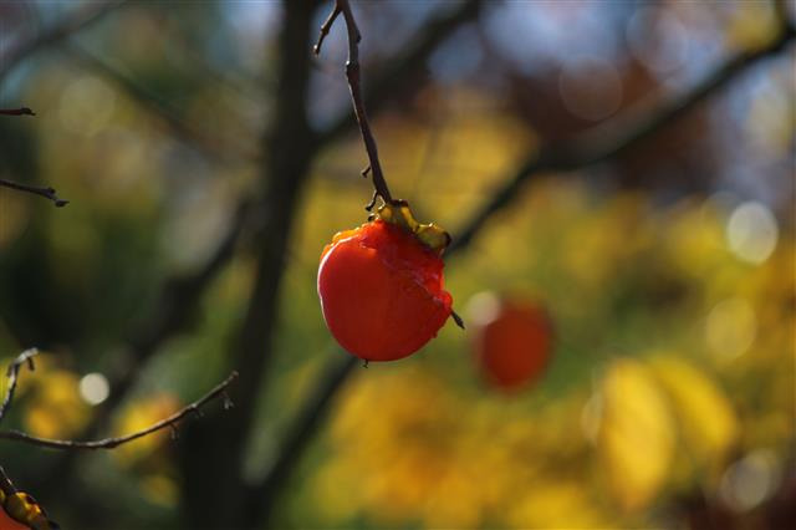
From the camera, how far is the yellow leaf @ <634, 434> (cm)? Format: JSON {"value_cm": 112.2}
Would the blurred persimmon in background @ <510, 339> go between two walls 7 centimeters apart? Format: JSON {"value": true}
How about the yellow leaf @ <634, 434>, does it exceed 6.6 centimeters across? Format: JSON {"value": false}
Does the persimmon @ <384, 285> stretch wider than 3.1 centimeters? Format: JSON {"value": true}
